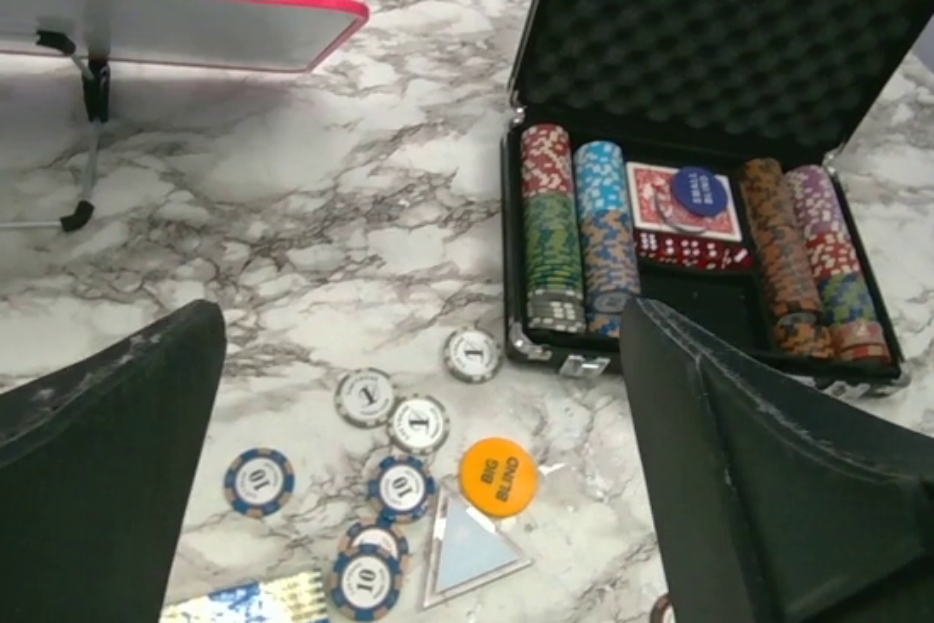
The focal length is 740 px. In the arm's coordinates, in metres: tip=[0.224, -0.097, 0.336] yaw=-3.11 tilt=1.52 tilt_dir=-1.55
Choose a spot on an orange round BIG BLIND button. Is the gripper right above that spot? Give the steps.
Orange round BIG BLIND button: at (497, 468)
Spot straight below the gripper: (326, 607)
Error right in the picture ≈ 0.100 m
Error up in the picture ≈ 0.081 m
Picture right, in the arm's axes = (cos(yaw), sin(yaw)) = (cos(-3.11), sin(-3.11)) = (-1.000, -0.032)
Picture up, in the arm's axes = (-sin(yaw), cos(yaw)) = (0.032, -1.000)
Move = error right × picture right + error up × picture up = 0.100 × (-1.000, -0.032) + 0.081 × (0.032, -1.000) = (-0.097, -0.084) m
New position = tip + move = (0.224, -0.097) + (-0.097, -0.084) = (0.127, -0.181) m
Distance to move = √((-0.097)² + (-0.084)²) = 0.128 m
Lined up (within 0.02 m)? 0.128 ≥ 0.02, so no
